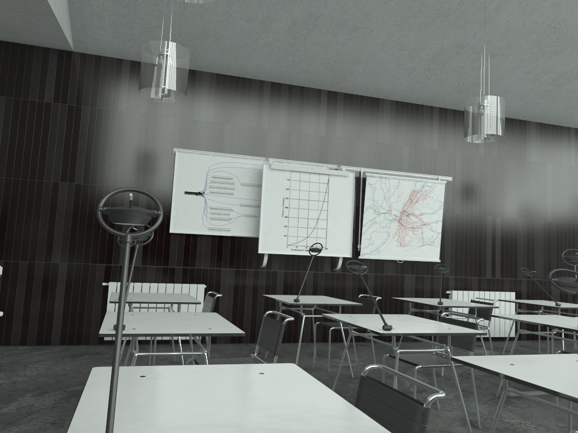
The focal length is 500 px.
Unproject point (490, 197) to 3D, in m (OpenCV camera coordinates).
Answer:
(2.90, -0.27, 7.19)

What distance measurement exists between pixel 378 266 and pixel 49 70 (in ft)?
15.0

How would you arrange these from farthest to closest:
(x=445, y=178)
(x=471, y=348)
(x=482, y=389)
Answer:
(x=445, y=178) → (x=482, y=389) → (x=471, y=348)

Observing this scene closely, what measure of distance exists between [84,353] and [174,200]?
1.87 metres

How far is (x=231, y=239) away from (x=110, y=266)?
4.54ft

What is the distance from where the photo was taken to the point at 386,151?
22.1 feet

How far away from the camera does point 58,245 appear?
5.41 meters

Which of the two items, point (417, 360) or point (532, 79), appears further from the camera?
point (532, 79)

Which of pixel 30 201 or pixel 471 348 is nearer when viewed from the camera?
pixel 471 348

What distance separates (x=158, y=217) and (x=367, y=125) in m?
5.79

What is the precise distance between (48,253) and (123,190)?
4.72 meters

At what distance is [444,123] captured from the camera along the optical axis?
23.2 feet

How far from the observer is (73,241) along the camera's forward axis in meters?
5.45

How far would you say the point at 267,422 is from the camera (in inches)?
46.9

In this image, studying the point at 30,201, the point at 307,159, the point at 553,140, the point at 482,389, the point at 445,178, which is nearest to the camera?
the point at 482,389

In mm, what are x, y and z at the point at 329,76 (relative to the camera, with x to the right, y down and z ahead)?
(509, -1769, 6311)

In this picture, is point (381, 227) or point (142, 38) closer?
point (142, 38)

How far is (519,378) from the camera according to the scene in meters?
1.77

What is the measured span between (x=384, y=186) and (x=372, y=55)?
5.37 feet

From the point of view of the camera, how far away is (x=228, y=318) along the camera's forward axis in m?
5.93

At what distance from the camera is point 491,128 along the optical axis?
4.57 m

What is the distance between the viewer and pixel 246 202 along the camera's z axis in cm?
604

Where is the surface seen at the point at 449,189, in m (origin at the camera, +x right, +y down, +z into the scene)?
(2.23, -0.38, 6.99)
